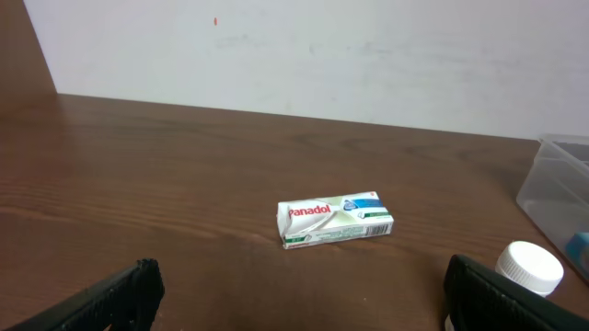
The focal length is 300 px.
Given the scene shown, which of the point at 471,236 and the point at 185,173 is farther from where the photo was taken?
the point at 185,173

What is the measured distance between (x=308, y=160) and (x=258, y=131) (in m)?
0.128

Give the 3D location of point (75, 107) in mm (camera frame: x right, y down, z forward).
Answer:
(-441, -118, 587)

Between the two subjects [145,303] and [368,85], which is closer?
[145,303]

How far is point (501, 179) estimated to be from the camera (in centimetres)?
46.3

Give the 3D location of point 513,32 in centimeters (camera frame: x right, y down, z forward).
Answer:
(36.2, -22.4, 49.4)

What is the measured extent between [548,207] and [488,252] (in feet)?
0.333

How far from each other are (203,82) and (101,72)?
0.695 ft

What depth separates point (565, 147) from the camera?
37.8 cm

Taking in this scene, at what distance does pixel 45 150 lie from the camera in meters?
0.449

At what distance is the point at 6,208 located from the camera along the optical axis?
34.0 cm

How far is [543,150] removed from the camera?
35.9 centimetres

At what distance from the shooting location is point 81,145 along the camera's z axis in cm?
46.6

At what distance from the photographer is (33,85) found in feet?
1.913

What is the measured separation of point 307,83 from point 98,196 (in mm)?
390

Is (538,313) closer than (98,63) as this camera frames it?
Yes

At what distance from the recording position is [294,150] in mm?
496
